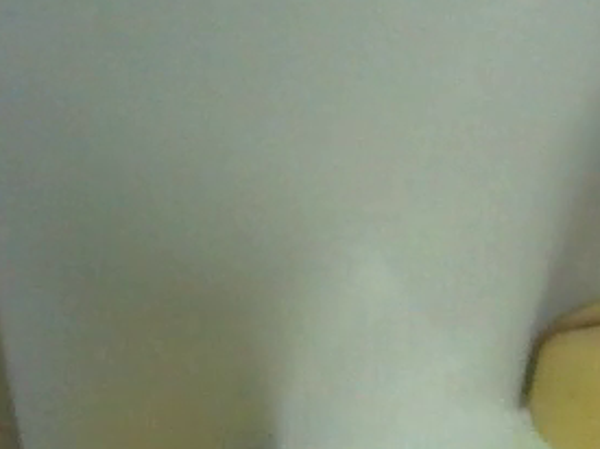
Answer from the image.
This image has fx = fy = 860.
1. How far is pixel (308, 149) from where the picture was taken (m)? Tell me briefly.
Maybe 0.086 m.
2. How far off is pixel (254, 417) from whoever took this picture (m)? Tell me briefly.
Somewhere near 0.091 m.
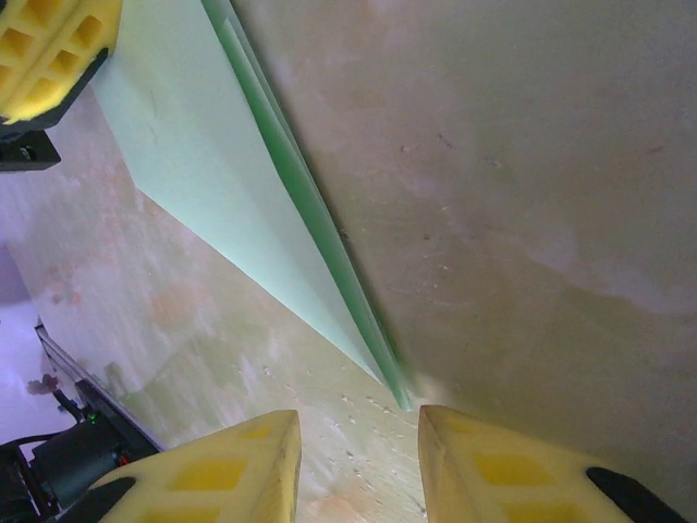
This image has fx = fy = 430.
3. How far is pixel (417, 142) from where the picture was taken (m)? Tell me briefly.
Maybe 0.077 m.
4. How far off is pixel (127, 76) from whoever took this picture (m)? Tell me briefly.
Somewhere near 0.143 m.
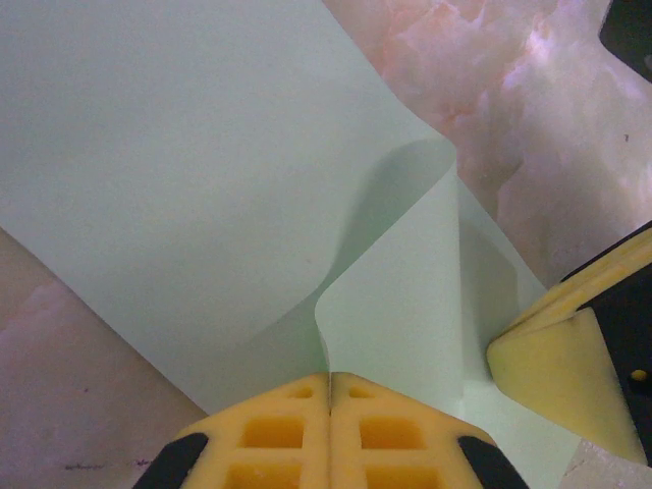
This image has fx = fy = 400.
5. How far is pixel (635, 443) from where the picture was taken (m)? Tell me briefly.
Maybe 0.087 m.
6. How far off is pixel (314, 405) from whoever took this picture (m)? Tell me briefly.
Somewhere near 0.074 m.
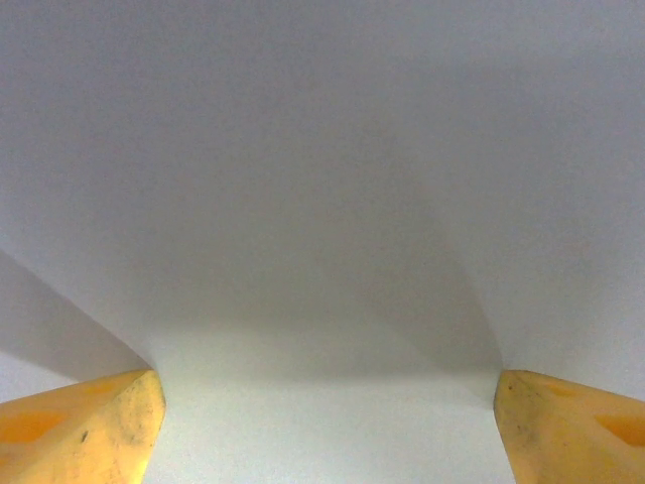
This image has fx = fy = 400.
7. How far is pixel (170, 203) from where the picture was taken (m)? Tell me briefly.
Maybe 0.076 m.
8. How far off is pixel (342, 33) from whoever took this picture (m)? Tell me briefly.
Somewhere near 0.065 m.
